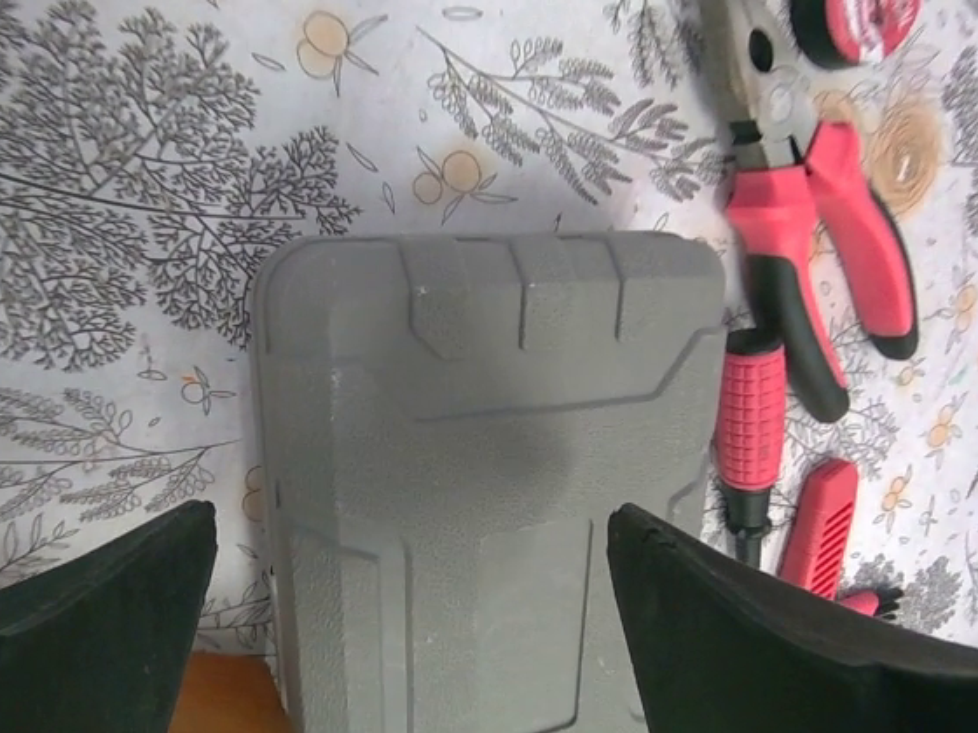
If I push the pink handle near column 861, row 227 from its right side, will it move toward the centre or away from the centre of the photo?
toward the centre
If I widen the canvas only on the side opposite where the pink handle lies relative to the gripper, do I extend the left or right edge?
left
